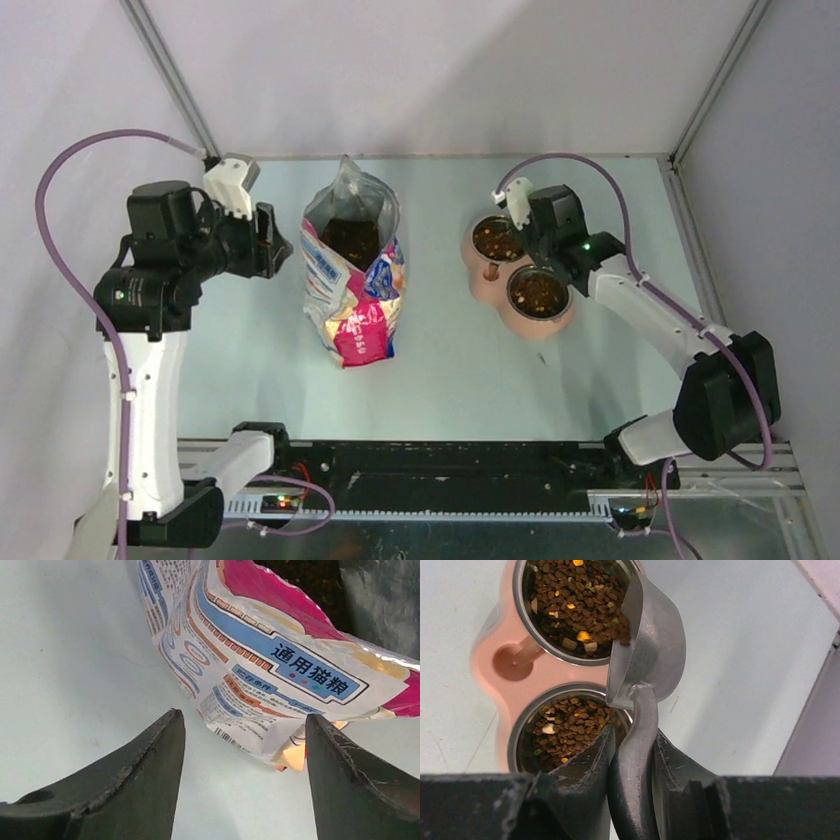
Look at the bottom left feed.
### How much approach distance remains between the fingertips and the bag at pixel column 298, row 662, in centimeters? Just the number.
7.0

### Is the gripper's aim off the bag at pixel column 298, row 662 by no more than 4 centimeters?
no

